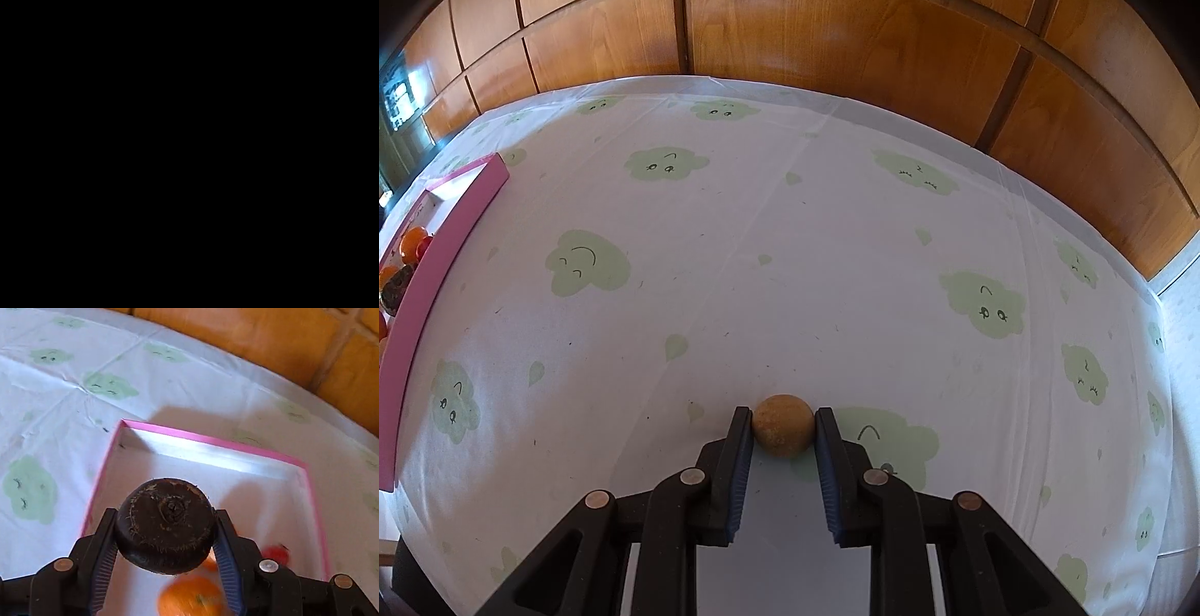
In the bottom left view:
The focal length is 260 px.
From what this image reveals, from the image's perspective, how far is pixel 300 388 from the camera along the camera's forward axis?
16.40 inches

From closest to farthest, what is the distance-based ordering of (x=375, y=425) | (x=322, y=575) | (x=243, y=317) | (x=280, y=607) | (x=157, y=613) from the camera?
(x=280, y=607)
(x=157, y=613)
(x=322, y=575)
(x=243, y=317)
(x=375, y=425)

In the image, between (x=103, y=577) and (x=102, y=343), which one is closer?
(x=103, y=577)

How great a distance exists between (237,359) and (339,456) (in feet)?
0.748

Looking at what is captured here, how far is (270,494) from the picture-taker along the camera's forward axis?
0.797ft

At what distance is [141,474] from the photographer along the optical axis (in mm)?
217

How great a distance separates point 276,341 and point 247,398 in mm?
153

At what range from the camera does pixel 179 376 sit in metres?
0.326

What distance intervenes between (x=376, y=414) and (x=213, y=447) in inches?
15.91

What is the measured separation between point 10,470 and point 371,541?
0.399 metres

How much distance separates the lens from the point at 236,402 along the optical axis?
327mm

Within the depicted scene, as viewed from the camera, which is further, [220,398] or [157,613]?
[220,398]

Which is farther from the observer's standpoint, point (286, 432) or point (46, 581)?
point (286, 432)

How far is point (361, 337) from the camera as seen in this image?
13.09 inches

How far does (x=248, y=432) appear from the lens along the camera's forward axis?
11.65 inches

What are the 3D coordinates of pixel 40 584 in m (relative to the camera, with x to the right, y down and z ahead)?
(-0.040, 0.035, 0.058)

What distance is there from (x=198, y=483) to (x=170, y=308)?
1.170 feet

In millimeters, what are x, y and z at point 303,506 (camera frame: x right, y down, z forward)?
(110, 43, 230)

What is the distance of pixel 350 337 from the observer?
1.124 feet

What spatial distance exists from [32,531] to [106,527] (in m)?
0.112

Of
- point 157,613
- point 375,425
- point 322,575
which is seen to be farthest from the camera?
point 375,425

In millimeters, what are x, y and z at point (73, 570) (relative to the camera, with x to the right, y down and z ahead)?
(-34, 33, 67)

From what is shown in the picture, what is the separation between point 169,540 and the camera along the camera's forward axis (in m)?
0.095
